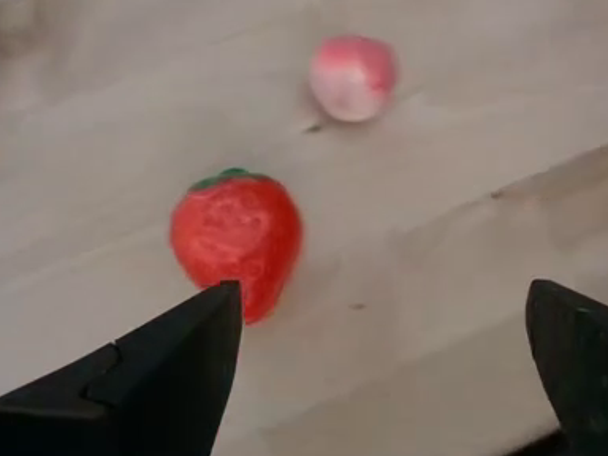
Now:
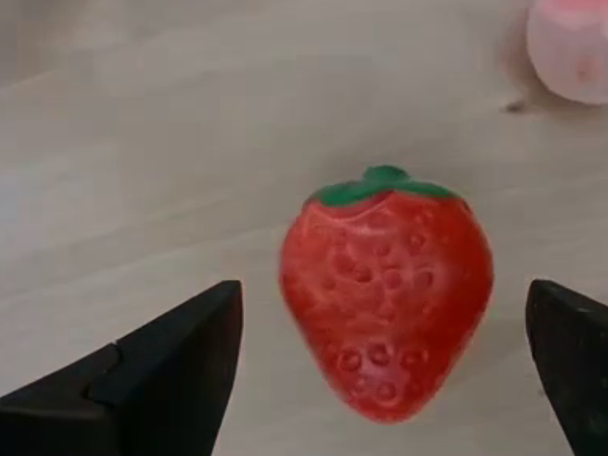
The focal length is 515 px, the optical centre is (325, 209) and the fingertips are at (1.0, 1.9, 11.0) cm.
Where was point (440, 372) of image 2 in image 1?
[276, 281]
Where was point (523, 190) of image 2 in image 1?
[324, 178]
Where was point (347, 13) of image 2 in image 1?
[198, 75]
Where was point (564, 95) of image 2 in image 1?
[337, 118]
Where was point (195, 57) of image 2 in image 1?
[99, 110]
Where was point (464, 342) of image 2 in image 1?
[290, 263]
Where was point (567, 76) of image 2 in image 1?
[335, 107]
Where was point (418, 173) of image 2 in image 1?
[253, 170]
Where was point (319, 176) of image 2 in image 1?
[191, 177]
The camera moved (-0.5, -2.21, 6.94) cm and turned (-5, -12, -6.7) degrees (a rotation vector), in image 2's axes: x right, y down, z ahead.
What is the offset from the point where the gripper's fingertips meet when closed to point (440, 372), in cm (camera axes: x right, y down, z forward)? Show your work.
Same point in image 1: (276, 281)
Lens distortion: small
Corrected for the turn = (276, 281) rotated by (5, 12, 6.7) degrees = (379, 236)
Shift in y = 236 − 372 = -136 px
Pixels from centre = 236 − 209 = 27 px
Depth = (focal length × move down − pixels from centre × move ahead) / shift = (515 × (-2.21) − 27 × 6.94) / (-136) = (-1138.15 − 187.38) / (-136) = -1325.53 / (-136) = 9.7 cm
Right of the camera = (x − centre x) × depth / focal length = (440 − 325) × 9.7 / 515 = 2.2 cm
Down from the camera = (y − centre y) × depth / focal length = (372 − 209) × 9.7 / 515 = 3.1 cm
From the fingertips = (right, down, depth) − fingertips = (2.2, 3.1, 9.7) − (1.0, 1.9, 11.0) = (1.2, 1.2, -1.3) cm
Between the fingers? yes
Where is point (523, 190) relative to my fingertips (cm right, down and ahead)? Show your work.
Same point in image 1: (324, 178)
Lens distortion: small
Corrected for the turn = (324, 178) rotated by (5, 12, 6.7) degrees = (440, 138)
Shift in x = 440 − 523 = -83 px
Pixels from centre = 440 − 325 = 115 px
Depth = (focal length × move right − pixels from centre × move ahead) / shift = (515 × (-0.5) − 115 × 6.94) / (-83) = (-257.5 − 798.1) / (-83) = -1055.6 / (-83) = 12.7 cm
Right of the camera = (x − centre x) × depth / focal length = (523 − 325) × 12.7 / 515 = 4.9 cm
Down from the camera = (y − centre y) × depth / focal length = (190 − 209) × 12.7 / 515 = -0.5 cm
From the fingertips = (right, down, depth) − fingertips = (4.9, -0.5, 12.7) − (1.0, 1.9, 11.0) = (3.9, -2.4, 1.7) cm
Between the fingers? no
